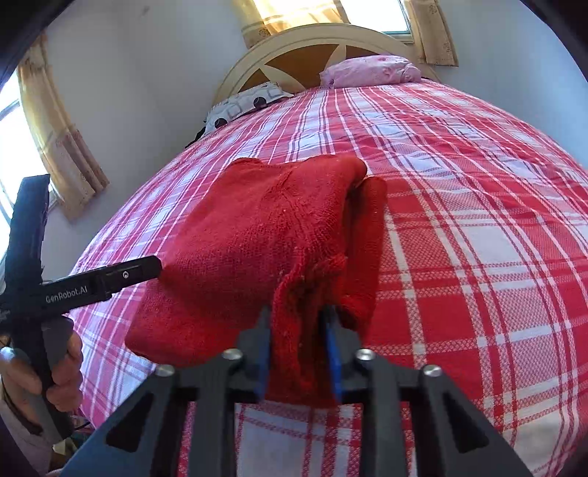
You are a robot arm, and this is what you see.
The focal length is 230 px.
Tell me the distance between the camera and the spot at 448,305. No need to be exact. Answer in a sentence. The spot at 448,305 has a depth from the camera of 116 millimeters.
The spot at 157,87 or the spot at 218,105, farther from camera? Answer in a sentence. Measured from the camera, the farther of the spot at 157,87 and the spot at 218,105 is the spot at 157,87.
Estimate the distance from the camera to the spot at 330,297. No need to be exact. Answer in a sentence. The camera is separated from the spot at 330,297 by 109 millimeters.
